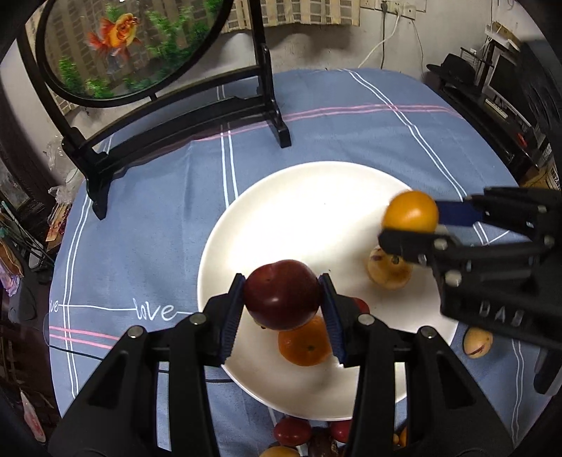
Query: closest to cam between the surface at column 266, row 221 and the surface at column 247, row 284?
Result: the surface at column 247, row 284
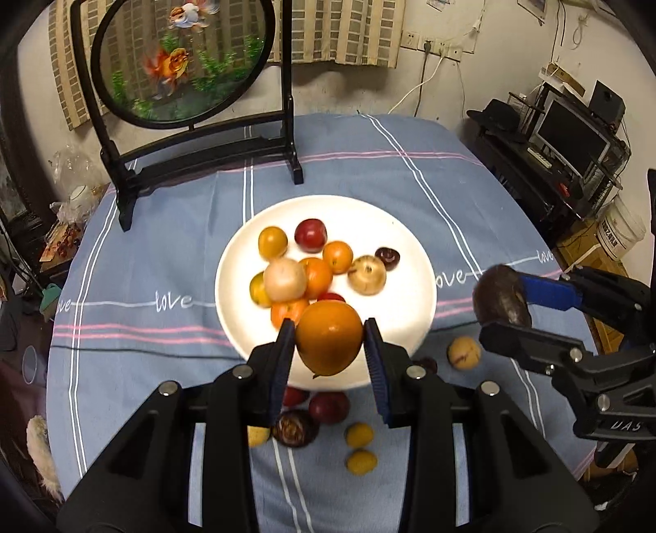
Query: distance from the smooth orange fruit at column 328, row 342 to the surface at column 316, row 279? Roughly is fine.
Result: 16 centimeters
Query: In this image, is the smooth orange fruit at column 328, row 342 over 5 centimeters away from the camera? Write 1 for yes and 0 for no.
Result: 1
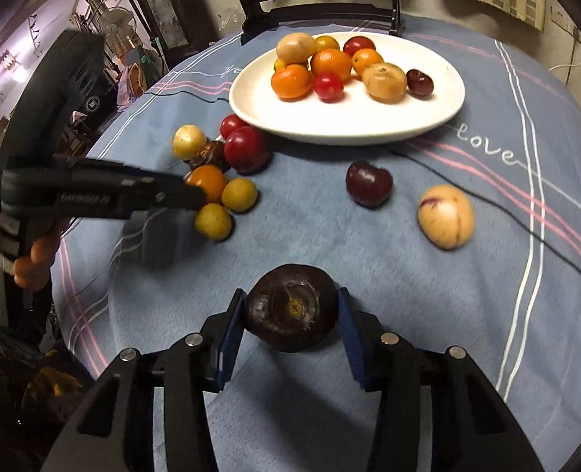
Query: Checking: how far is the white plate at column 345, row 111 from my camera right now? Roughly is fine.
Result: 20 centimeters
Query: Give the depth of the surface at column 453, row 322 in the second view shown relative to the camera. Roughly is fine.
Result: 28 centimeters
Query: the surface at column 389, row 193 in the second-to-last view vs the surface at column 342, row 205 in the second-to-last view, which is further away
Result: the surface at column 389, row 193 in the second-to-last view
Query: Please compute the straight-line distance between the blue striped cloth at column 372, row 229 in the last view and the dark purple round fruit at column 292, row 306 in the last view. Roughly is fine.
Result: 8 centimeters
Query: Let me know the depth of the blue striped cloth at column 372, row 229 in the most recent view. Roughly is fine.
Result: 15 centimeters
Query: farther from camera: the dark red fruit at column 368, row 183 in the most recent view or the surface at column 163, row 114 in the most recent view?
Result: the surface at column 163, row 114 in the most recent view
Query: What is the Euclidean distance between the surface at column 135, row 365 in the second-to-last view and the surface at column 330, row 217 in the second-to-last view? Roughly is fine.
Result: 33 centimeters
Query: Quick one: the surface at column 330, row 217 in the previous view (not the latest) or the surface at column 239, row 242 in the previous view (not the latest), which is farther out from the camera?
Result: the surface at column 330, row 217 in the previous view (not the latest)
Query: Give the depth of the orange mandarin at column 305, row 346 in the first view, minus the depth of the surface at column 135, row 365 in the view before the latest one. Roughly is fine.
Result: -8 centimeters
